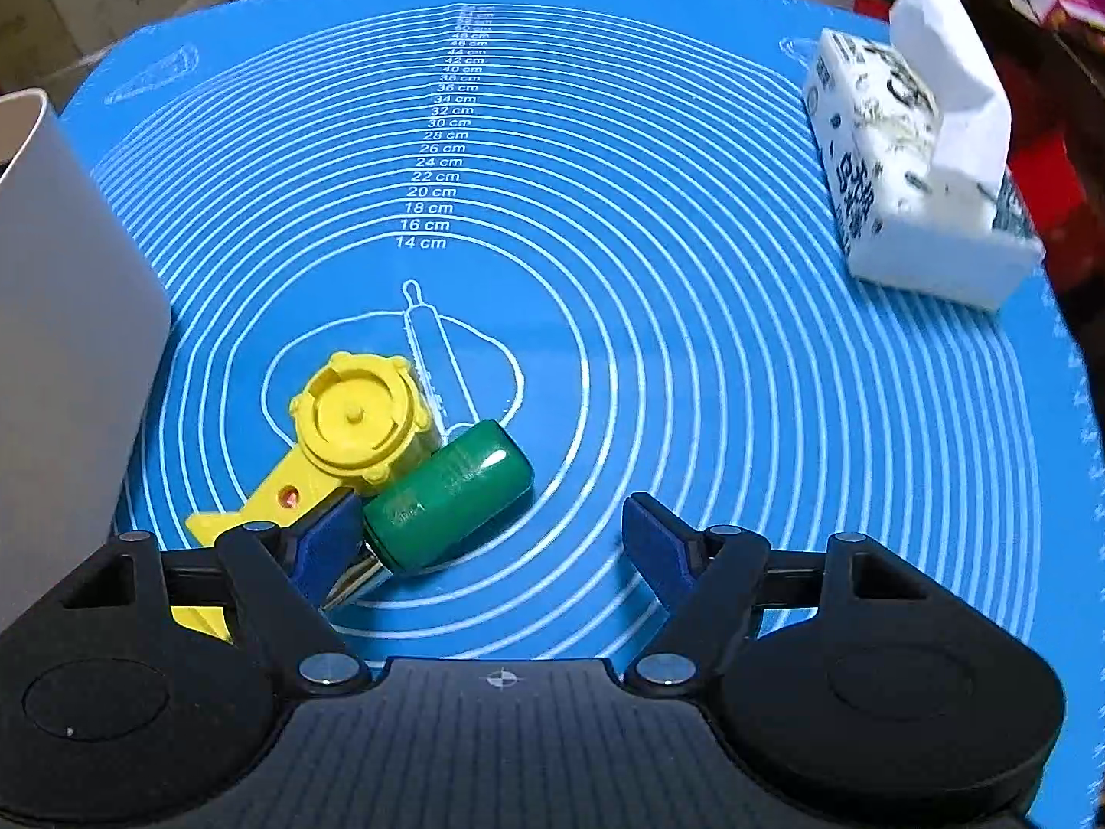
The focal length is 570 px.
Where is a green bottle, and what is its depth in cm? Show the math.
Position in the image: (451, 497)
Edges: (391, 485), (444, 555)
Apparent size = √((444 − 391)² + (555 − 485)²) = 88 px
True size ≈ 2.6 cm
Depth = focal length × true size ÷ apparent size = 570 × 2.6 ÷ 88 = 16.8 cm
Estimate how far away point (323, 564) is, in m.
0.11
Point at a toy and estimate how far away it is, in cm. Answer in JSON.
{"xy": [344, 432], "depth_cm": 17.4}
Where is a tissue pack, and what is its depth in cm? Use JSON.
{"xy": [918, 162], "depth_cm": 17.4}
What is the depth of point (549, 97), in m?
0.27
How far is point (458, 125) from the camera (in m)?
0.27
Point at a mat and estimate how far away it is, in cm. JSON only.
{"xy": [658, 177], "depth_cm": 24.3}
